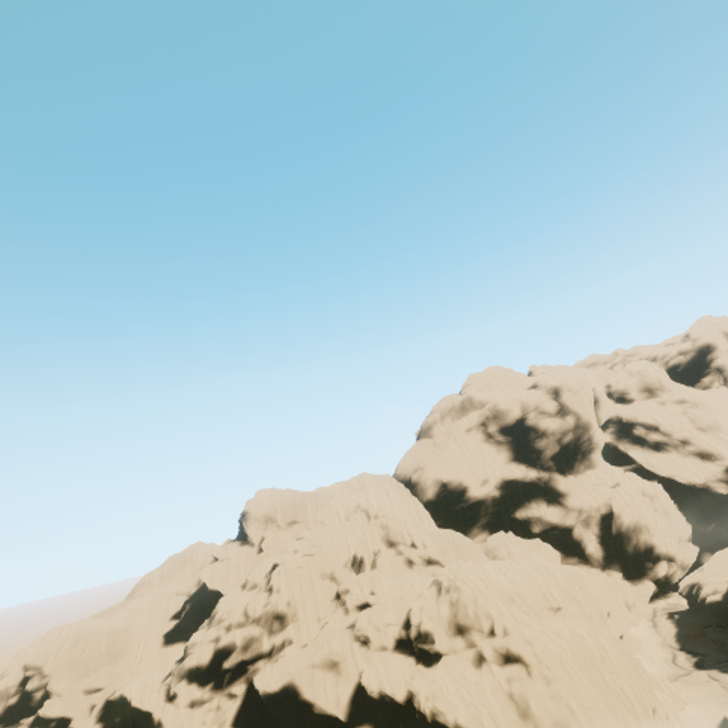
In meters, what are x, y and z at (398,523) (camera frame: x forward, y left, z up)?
(63.91, -4.53, -22.37)

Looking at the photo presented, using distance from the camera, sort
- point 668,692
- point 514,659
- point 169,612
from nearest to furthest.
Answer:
point 514,659, point 668,692, point 169,612

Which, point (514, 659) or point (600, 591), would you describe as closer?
point (514, 659)

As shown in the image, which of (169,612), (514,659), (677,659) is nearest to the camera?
(514,659)

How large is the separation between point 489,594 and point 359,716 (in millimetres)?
14599

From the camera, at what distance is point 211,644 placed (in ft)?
166

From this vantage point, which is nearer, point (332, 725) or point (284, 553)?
point (332, 725)

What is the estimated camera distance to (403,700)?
37962mm

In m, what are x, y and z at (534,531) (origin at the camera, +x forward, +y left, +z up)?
(78.38, -27.65, -28.58)

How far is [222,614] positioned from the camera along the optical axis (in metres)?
52.8

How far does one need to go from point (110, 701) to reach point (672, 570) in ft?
259

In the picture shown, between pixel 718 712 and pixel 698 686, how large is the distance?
5152 millimetres

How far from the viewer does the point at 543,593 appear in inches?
2021

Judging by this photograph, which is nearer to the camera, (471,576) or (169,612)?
(471,576)

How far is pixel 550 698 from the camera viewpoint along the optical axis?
31661mm

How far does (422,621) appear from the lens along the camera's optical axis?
140 ft

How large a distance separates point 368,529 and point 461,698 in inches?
1168

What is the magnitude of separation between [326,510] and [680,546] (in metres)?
59.4

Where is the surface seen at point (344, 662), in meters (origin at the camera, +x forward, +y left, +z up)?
(43.30, 1.85, -27.89)

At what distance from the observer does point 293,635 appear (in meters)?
49.5

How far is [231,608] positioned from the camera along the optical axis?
5292cm

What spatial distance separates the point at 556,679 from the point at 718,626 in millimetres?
37825

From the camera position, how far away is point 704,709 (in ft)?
139
